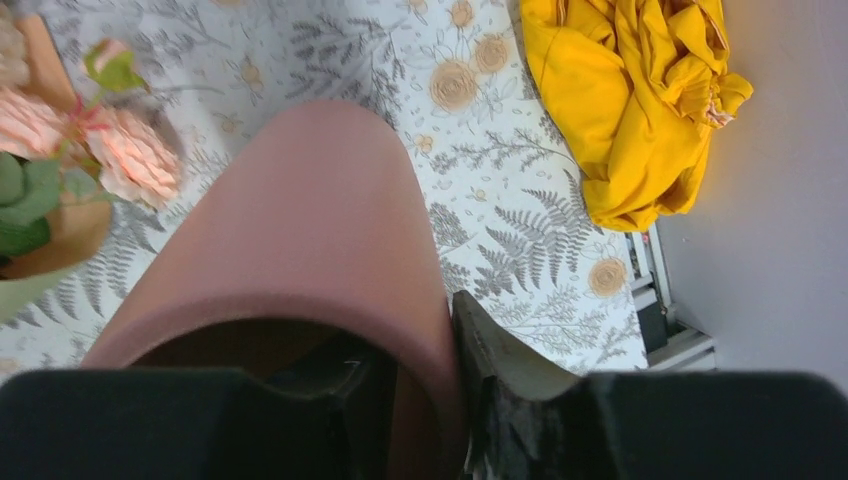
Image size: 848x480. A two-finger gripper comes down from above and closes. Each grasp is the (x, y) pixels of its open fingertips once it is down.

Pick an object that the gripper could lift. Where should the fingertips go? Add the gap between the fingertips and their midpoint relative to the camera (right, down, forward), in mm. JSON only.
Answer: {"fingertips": [[121, 109], [137, 31]], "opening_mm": 50, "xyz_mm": [-194, -113, 276]}

